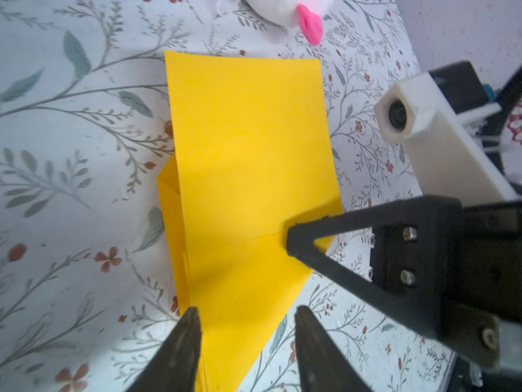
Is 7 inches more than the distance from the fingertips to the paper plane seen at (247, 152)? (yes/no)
Yes
